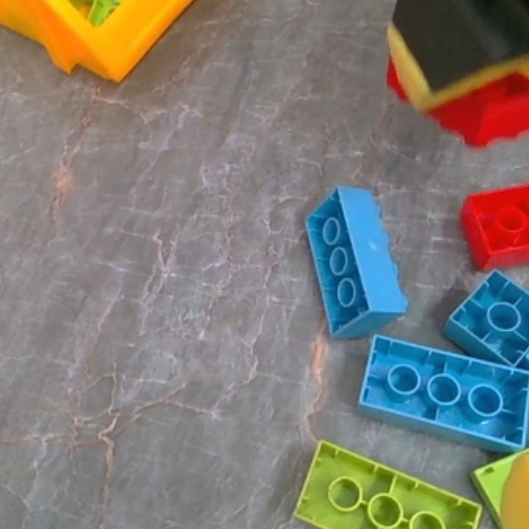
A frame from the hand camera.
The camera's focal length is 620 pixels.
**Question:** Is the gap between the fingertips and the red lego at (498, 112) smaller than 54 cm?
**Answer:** Yes

